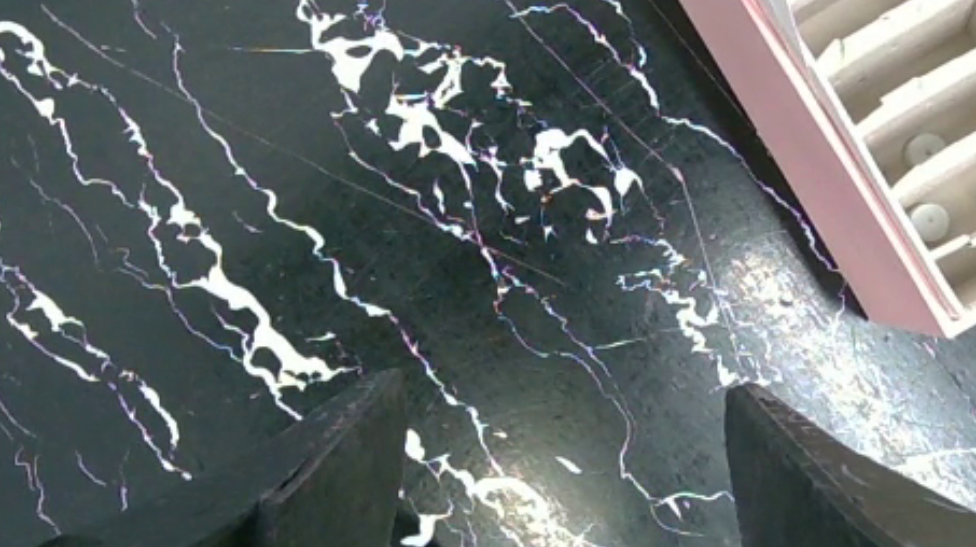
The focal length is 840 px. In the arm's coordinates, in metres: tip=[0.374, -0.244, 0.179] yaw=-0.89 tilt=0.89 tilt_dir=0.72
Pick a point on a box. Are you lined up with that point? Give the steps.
Box: at (931, 3)
Where the gripper would land, going straight down: (593, 350)
Offset right in the image ≈ 0.097 m
Offset up in the image ≈ 0.103 m
Image right, in the arm's axes = (cos(yaw), sin(yaw)) = (cos(-0.89), sin(-0.89)) = (0.629, -0.777)
Image up, in the arm's axes = (-sin(yaw), cos(yaw)) = (0.777, 0.629)
Move = offset right × image right + offset up × image up = 0.097 × (0.629, -0.777) + 0.103 × (0.777, 0.629) = (0.141, -0.011) m
New position = tip + move = (0.374, -0.244) + (0.141, -0.011) = (0.515, -0.255) m
Distance to move = √(0.141² + (-0.011)²) = 0.141 m
Lined up (within 0.02 m)? 0.141 ≥ 0.02, so no
